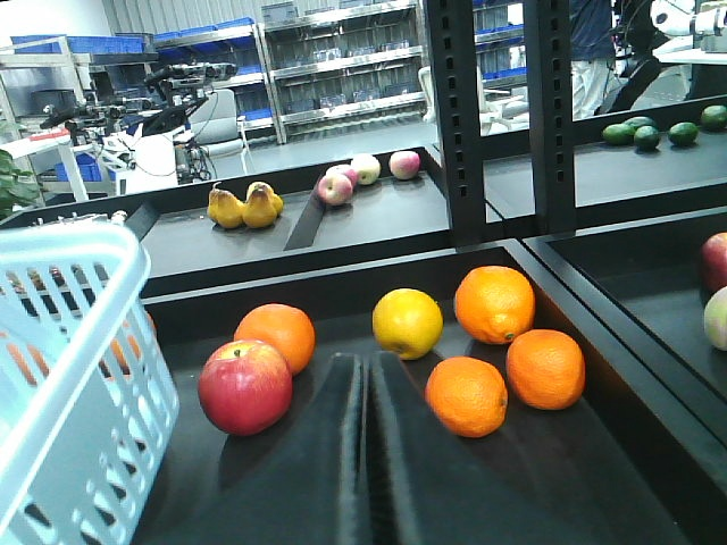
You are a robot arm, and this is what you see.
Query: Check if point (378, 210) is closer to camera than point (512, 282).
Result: no
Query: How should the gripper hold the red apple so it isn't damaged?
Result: Gently, without squeezing hard enough to bruise it.
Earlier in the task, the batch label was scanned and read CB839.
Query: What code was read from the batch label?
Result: The batch label read CB839.
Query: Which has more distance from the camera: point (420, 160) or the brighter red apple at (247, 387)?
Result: point (420, 160)
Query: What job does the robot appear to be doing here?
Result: It seems to be picking or sorting fruit between the dark bins and the basket.
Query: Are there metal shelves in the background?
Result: Yes, there are.
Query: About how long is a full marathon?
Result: A full marathon is about 42.2 kilometres, or 26.2 miles, long.
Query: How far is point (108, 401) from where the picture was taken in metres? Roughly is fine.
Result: 0.38 m
